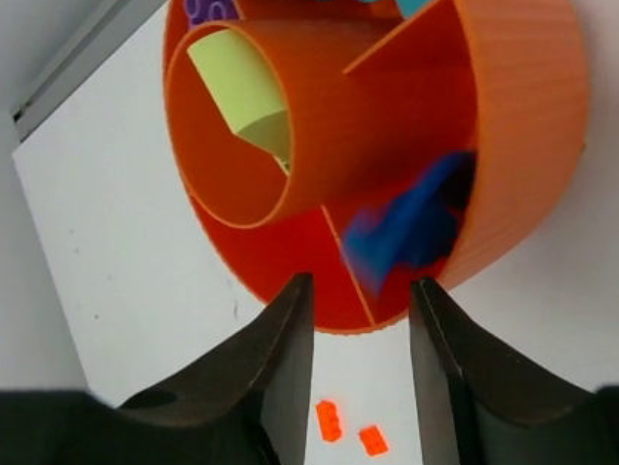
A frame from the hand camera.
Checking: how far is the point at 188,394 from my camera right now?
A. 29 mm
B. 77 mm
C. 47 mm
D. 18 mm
B
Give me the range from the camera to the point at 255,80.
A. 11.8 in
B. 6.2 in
B
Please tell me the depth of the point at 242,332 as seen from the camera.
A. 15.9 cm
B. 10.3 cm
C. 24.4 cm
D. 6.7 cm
B
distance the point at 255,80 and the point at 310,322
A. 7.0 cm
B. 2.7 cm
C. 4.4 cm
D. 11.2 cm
A
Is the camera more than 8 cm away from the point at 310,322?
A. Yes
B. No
A
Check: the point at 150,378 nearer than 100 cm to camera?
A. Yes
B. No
A
